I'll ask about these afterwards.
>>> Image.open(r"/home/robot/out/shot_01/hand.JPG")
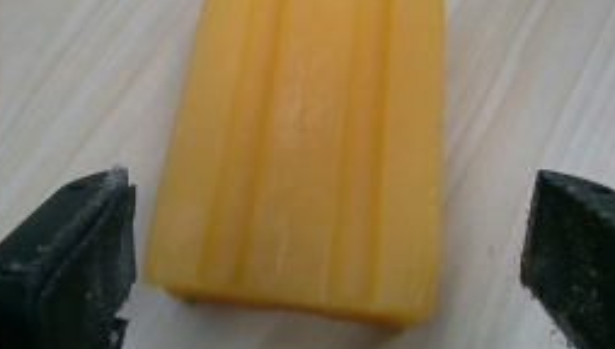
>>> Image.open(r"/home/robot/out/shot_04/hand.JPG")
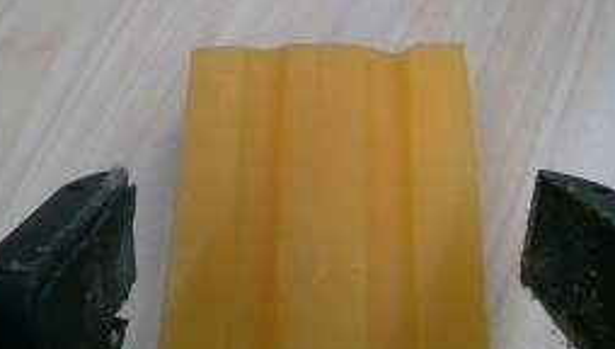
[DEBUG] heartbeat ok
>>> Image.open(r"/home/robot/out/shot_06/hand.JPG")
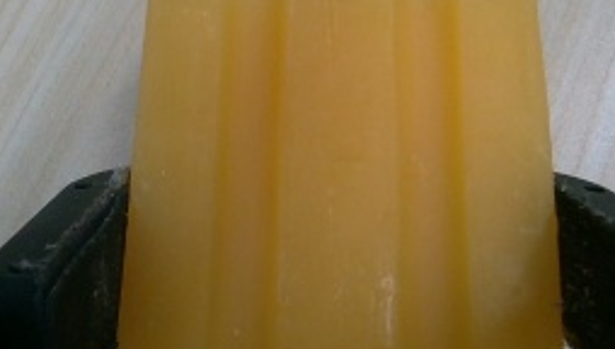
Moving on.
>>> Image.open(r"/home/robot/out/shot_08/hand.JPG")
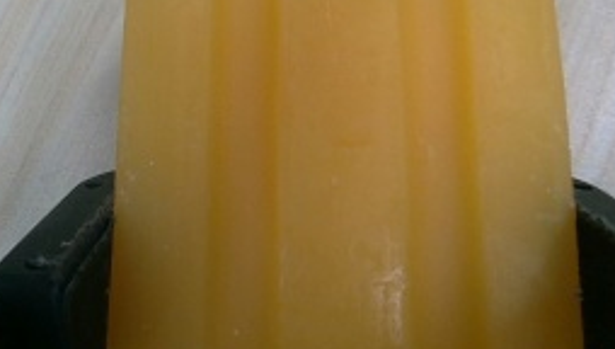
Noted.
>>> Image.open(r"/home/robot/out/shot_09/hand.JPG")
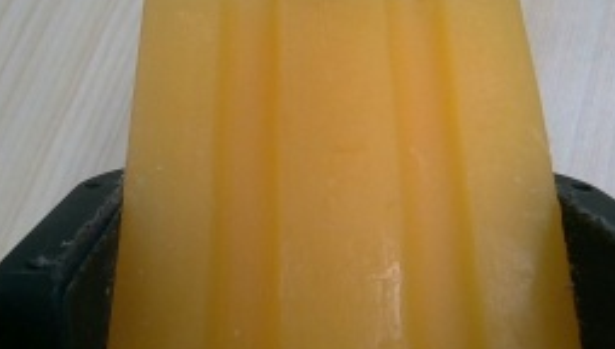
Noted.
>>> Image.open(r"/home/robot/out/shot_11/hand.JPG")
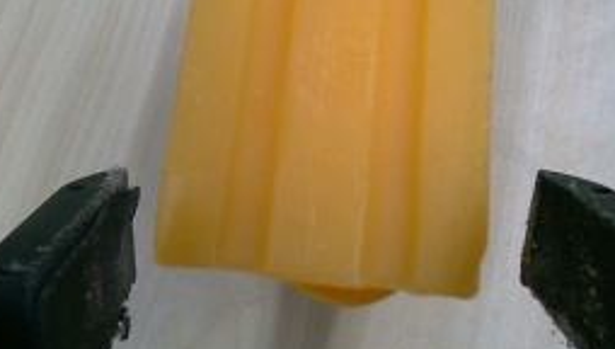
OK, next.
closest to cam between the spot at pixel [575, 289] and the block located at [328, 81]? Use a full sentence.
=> For the spot at pixel [575, 289] versus the block located at [328, 81], closer to the camera is the spot at pixel [575, 289].
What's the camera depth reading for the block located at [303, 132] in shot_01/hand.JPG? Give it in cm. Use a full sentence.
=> Relative to the camera, the block located at [303, 132] in shot_01/hand.JPG sits at a depth of 14 centimetres.
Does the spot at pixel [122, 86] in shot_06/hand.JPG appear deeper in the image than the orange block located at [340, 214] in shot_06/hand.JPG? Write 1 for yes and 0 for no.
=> 1
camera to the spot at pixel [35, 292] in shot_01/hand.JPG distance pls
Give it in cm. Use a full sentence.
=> The spot at pixel [35, 292] in shot_01/hand.JPG is at a depth of 6 centimetres.
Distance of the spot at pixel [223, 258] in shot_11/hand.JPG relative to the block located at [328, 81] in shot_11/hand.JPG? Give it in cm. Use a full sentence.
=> The block located at [328, 81] in shot_11/hand.JPG and the spot at pixel [223, 258] in shot_11/hand.JPG are 4 centimetres apart.
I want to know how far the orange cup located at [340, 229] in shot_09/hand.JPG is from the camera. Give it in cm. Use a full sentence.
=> The camera sees the orange cup located at [340, 229] in shot_09/hand.JPG at a depth of 8 centimetres.
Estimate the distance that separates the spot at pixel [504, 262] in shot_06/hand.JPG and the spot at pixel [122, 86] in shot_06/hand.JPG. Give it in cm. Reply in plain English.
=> Straight-line distance, the spot at pixel [504, 262] in shot_06/hand.JPG to the spot at pixel [122, 86] in shot_06/hand.JPG: 9 centimetres.
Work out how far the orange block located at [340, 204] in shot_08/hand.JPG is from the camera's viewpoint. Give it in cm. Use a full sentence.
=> The camera sees the orange block located at [340, 204] in shot_08/hand.JPG at a depth of 7 centimetres.
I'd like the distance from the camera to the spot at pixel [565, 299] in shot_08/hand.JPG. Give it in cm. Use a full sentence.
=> Measured from the camera, the spot at pixel [565, 299] in shot_08/hand.JPG is 7 centimetres away.
